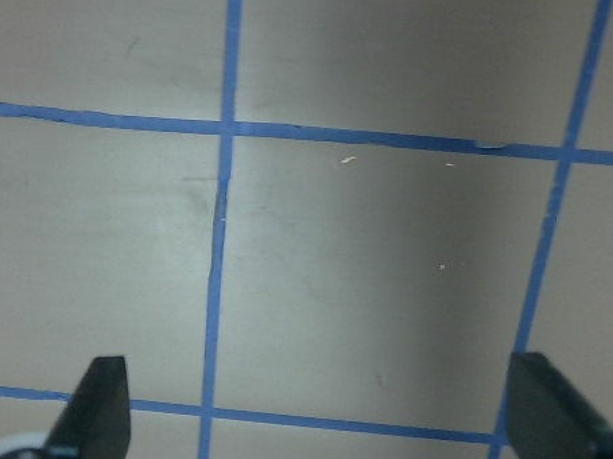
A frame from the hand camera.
Of the point at (x=540, y=409) and the point at (x=247, y=39), the one sitting further away is the point at (x=247, y=39).
